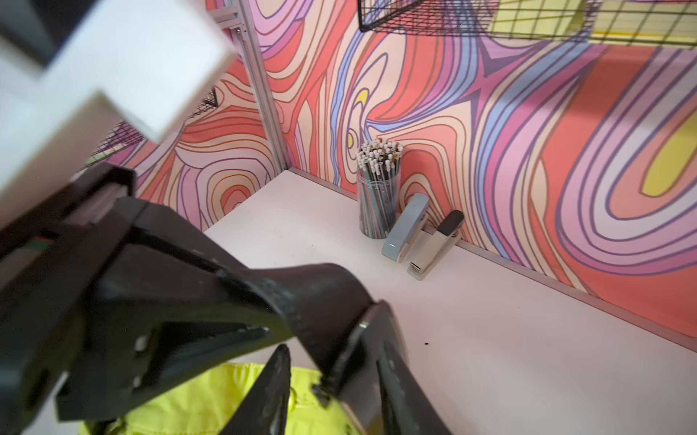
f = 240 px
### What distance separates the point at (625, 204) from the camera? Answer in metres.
0.345 m

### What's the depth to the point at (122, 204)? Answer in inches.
3.9 in

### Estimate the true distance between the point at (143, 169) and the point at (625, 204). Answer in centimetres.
85.1 cm

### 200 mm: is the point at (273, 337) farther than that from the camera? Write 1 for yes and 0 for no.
0

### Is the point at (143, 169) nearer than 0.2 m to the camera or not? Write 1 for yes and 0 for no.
0

